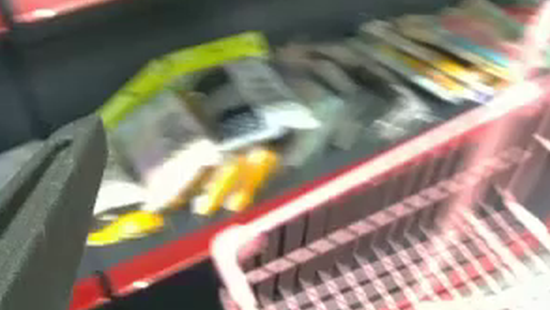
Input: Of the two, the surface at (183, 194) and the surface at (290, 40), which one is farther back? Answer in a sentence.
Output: In terms of distance to the camera, between the surface at (183, 194) and the surface at (290, 40) the larger belongs to the surface at (290, 40).
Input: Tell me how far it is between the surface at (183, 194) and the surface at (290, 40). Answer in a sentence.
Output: The estimated distance from the surface at (290, 40) to the surface at (183, 194) is 40.0 centimetres.
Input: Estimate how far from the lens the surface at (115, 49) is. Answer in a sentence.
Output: The surface at (115, 49) has a depth from the camera of 97.2 centimetres.
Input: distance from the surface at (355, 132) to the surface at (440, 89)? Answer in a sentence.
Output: The vector from the surface at (355, 132) to the surface at (440, 89) has a length of 17.5 centimetres.
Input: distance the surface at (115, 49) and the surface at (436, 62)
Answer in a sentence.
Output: The actual distance between the surface at (115, 49) and the surface at (436, 62) is close to 53.8 centimetres.
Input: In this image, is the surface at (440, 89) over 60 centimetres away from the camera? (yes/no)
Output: Yes
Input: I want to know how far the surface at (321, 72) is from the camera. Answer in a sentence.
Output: The camera is separated from the surface at (321, 72) by 101.4 centimetres.
